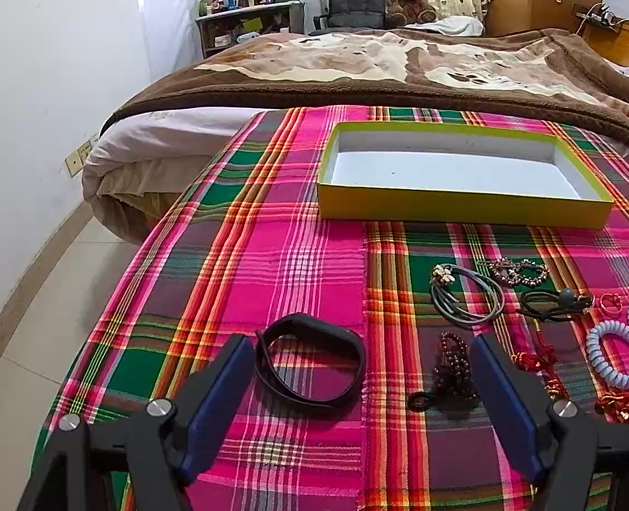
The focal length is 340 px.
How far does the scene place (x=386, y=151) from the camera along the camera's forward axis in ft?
1.247

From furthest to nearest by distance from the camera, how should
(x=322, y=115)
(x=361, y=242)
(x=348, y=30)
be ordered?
(x=348, y=30) > (x=322, y=115) > (x=361, y=242)

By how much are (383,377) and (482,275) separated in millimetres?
107

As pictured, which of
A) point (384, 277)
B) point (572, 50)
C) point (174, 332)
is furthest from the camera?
point (572, 50)

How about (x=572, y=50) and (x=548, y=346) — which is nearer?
(x=548, y=346)

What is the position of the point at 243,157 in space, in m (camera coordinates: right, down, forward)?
(-0.087, -0.116, 0.396)

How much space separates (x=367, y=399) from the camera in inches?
6.75

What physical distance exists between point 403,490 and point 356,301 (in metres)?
0.124

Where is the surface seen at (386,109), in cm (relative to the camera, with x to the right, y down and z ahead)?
(10.4, -22.1, 47.8)

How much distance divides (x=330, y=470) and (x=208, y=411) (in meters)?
0.099

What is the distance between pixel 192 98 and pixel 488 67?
0.999 m

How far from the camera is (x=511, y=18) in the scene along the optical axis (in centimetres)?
154.5

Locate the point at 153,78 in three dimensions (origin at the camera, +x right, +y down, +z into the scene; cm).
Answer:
(-97.7, -100.9, 166.1)

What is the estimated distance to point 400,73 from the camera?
2.780 ft

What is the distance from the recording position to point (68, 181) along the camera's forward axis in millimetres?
1175

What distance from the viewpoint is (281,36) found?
1.560 metres

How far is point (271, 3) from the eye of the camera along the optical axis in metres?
2.054

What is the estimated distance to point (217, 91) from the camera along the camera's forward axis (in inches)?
25.78

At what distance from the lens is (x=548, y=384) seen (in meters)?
0.149

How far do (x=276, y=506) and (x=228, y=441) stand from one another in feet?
0.142

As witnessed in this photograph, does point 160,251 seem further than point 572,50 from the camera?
No

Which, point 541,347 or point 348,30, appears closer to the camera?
point 541,347

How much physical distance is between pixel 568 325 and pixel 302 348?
0.178 m
